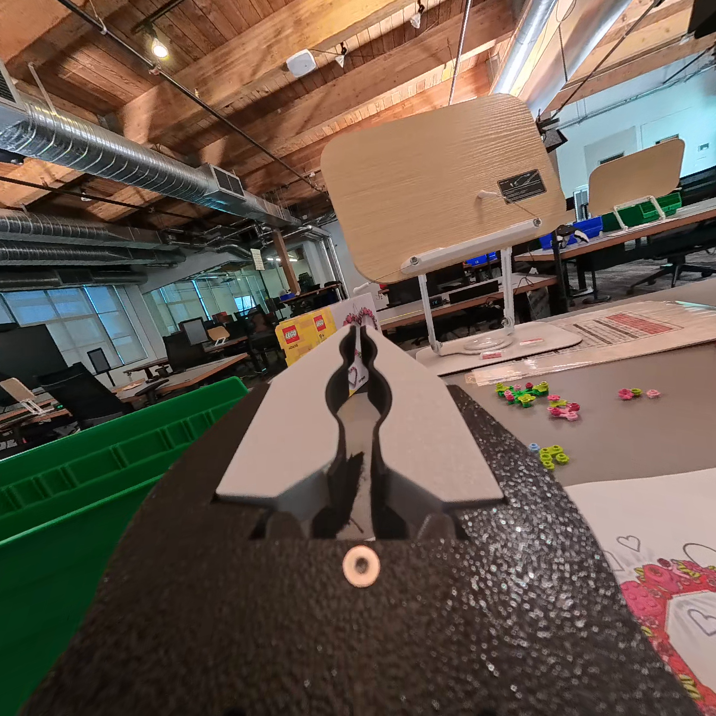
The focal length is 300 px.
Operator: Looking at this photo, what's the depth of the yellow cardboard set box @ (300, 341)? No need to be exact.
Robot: The picture puts the yellow cardboard set box @ (300, 341) at a depth of 0.40m.
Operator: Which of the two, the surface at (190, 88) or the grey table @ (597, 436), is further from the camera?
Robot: Of the surface at (190, 88) and the grey table @ (597, 436), the one sitting further away is the surface at (190, 88).
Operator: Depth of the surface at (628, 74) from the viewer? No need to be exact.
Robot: From the lens, the surface at (628, 74) is about 4.91m away.
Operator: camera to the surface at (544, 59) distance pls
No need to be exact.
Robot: The distance from the camera to the surface at (544, 59) is 3.65m.
